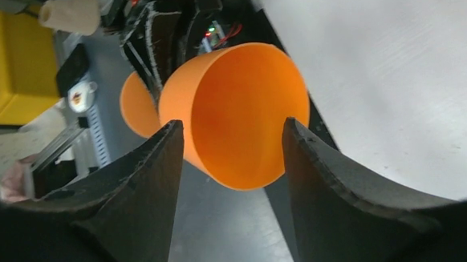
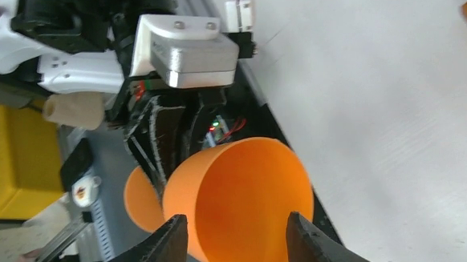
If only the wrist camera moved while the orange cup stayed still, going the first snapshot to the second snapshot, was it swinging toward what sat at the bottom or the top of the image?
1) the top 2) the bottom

1

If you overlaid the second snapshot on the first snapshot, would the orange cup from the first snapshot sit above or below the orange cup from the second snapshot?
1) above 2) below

1

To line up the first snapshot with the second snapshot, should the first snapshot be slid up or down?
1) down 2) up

1

